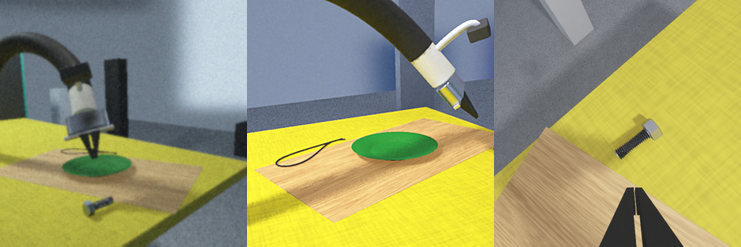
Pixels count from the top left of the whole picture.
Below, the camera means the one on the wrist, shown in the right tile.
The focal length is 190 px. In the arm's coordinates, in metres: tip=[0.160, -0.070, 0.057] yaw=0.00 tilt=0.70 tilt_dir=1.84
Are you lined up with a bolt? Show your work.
Bolt: at (645, 133)
Going straight down, the gripper lands at: (645, 189)
Gap right in the picture: about 0.004 m
Gap up in the picture: about 0.065 m
Picture right, in the arm's axes = (cos(yaw), sin(yaw)) = (cos(0.00), sin(0.00)) = (1.000, 0.000)
Picture up, in the arm's axes = (-sin(yaw), cos(yaw)) = (0.000, 1.000)
Move = gap right * picture right + gap up * picture up = 0.004 * (1.000, 0.000) + 0.065 * (0.000, 1.000) = (0.004, 0.065) m
Target = tip + move = (0.160, -0.070) + (0.004, 0.065) = (0.164, -0.005) m
Distance to move = sqrt(0.004^2 + 0.065^2) = 0.065 m
Lined up (within 0.02 m)? 0.065 >= 0.02, so no
